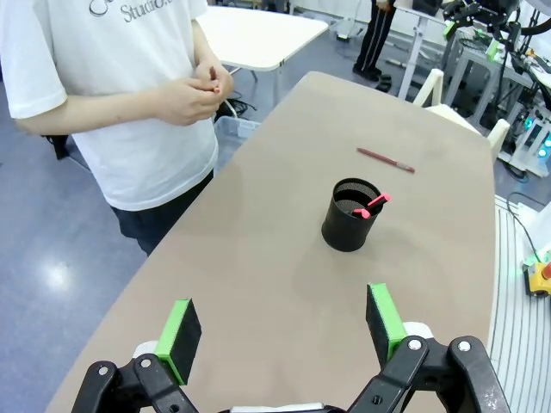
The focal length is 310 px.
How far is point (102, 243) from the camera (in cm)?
158.7
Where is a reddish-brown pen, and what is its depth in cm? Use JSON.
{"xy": [386, 160], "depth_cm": 67.5}
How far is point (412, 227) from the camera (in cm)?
57.1
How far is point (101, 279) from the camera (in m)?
1.456
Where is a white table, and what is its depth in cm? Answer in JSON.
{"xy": [259, 35], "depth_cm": 108.9}
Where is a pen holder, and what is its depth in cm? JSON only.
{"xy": [352, 218], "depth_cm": 46.1}
